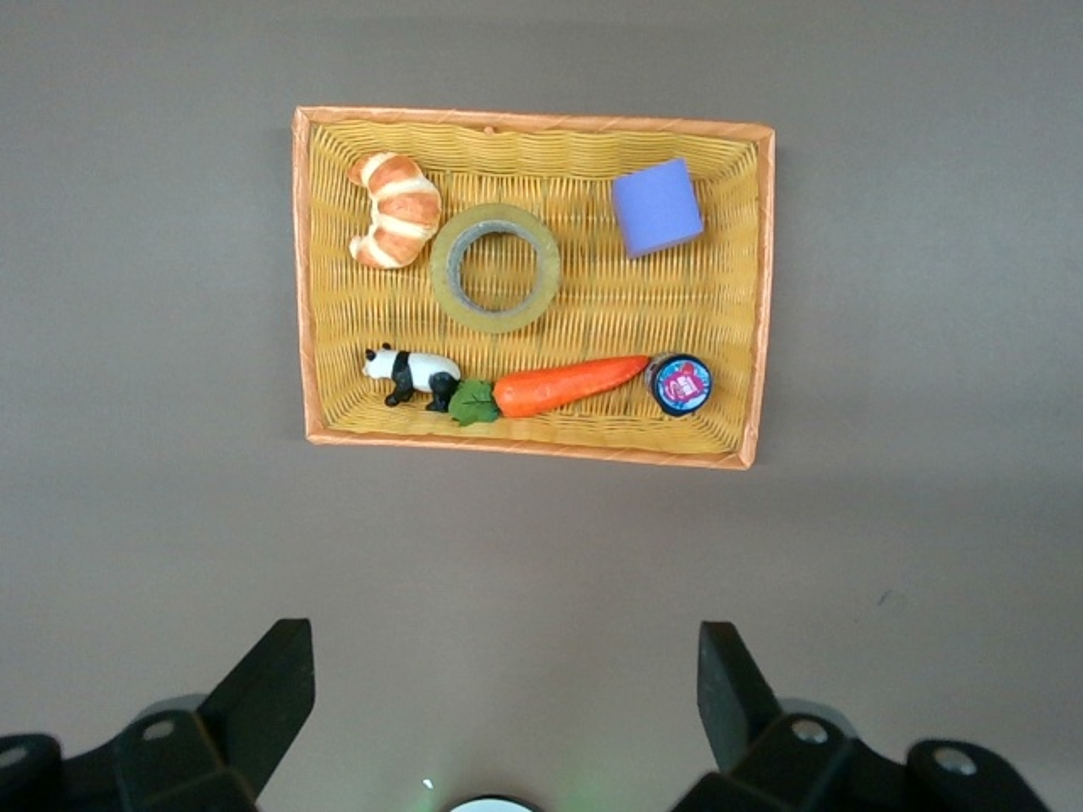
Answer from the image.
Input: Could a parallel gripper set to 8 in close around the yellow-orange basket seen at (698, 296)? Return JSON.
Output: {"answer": false}
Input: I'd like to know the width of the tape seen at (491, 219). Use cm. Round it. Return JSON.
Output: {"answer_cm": 11}
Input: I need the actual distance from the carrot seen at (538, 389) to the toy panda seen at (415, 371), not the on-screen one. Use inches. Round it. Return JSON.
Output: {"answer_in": 4}
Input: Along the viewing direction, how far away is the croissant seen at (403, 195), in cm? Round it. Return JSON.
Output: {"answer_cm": 56}
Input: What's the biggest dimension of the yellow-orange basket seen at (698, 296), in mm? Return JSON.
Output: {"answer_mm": 400}
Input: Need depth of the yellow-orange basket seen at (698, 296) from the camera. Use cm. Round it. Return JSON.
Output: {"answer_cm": 60}
